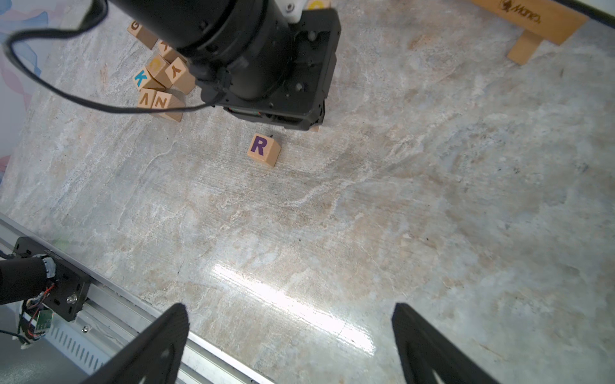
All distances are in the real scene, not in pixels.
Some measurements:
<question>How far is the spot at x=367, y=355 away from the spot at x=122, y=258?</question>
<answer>Somewhere around 37.5 cm.</answer>
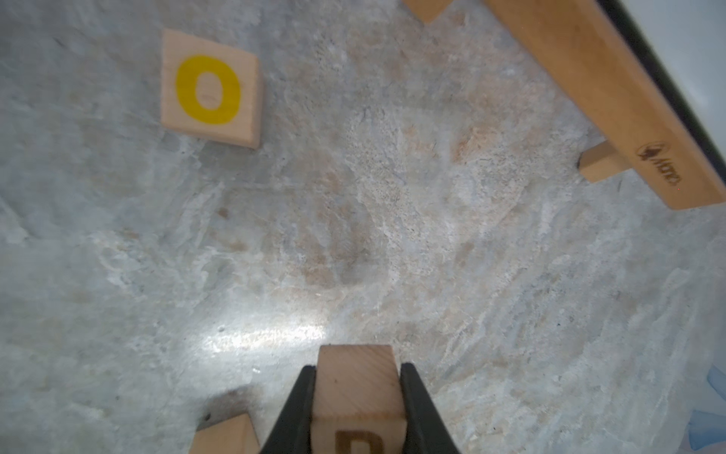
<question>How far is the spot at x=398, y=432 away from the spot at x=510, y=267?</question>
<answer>Somewhere around 14.8 cm.</answer>
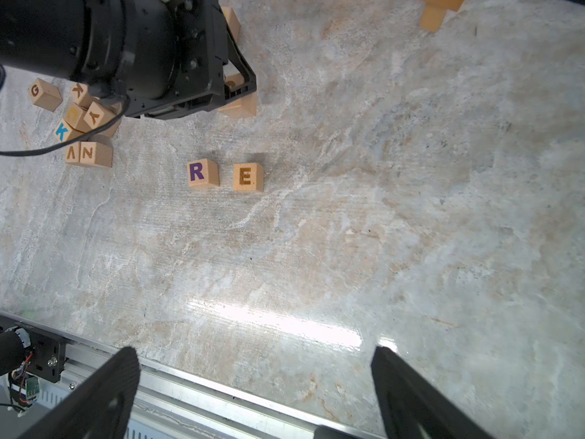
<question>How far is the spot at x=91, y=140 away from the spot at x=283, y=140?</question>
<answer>Somewhere around 31.6 cm.</answer>
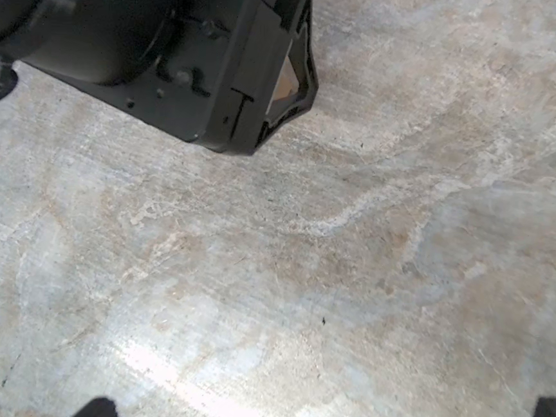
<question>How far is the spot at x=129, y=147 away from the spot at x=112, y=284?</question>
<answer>Somewhere around 7.3 cm.</answer>
